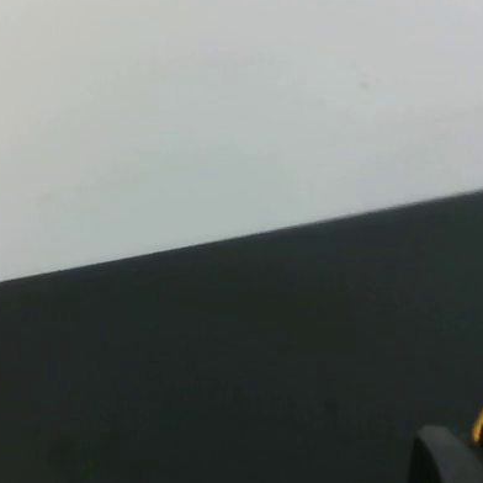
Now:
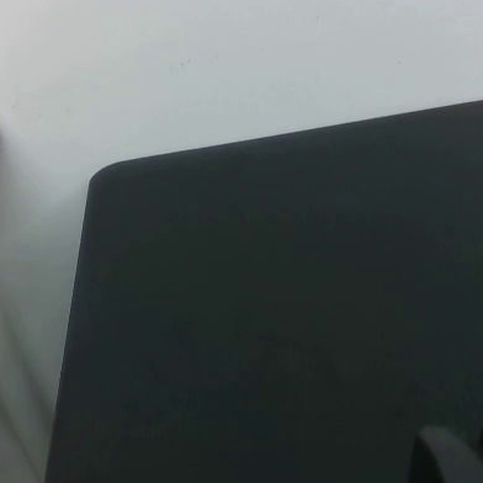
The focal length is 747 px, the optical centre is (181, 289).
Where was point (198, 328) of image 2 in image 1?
[76, 454]
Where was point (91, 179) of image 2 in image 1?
out of view
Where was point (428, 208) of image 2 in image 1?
[279, 323]
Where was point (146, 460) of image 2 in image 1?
out of view
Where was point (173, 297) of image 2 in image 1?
[50, 423]
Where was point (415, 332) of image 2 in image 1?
[274, 445]
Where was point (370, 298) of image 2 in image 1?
[233, 414]
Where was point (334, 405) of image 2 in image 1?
out of view
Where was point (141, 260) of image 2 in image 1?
[17, 386]
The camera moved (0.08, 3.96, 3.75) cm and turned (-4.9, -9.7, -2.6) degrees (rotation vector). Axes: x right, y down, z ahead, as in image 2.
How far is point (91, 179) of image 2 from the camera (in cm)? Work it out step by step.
Match in image 1: out of view, so can't triangulate
Depth ≈ 61.1 cm
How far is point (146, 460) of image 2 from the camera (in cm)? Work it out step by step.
Match in image 1: out of view, so can't triangulate
Depth ≈ 39.0 cm
